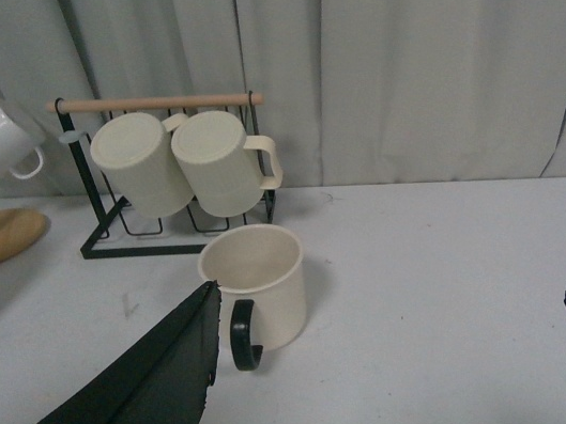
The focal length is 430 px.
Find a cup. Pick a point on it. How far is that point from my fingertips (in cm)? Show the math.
Where the fingertips would meet: pixel (375, 283), depth ≈ 10.0 cm
Cup: pixel (251, 260), depth ≈ 44.0 cm
Ahead = object depth − fingertip depth = 44.0 − 10.0 = 34.0 cm
Right of the fingertips ≈ -10.1 cm
Down from the fingertips ≈ 5.2 cm
Straight-line distance = √(ahead² + right² + down²) = √(34.0² + (-10.1)² + 5.2²) = 35.8 cm
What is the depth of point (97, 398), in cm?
6.5
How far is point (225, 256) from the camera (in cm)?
41.6
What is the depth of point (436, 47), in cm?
51.4
